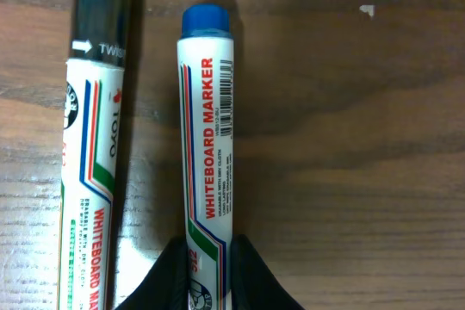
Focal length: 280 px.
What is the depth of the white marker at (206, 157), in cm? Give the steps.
Real size ≈ 1.4 cm
Edge pixels: (182, 157), (232, 157)
Size in pixels = 232 - 182 = 50 px
Distance from the camera = focal length · real size / size in pixels = 280 · 1.4 / 50 = 7.8 cm
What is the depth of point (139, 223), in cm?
9.8
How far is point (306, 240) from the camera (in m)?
0.104
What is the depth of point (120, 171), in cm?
9.4
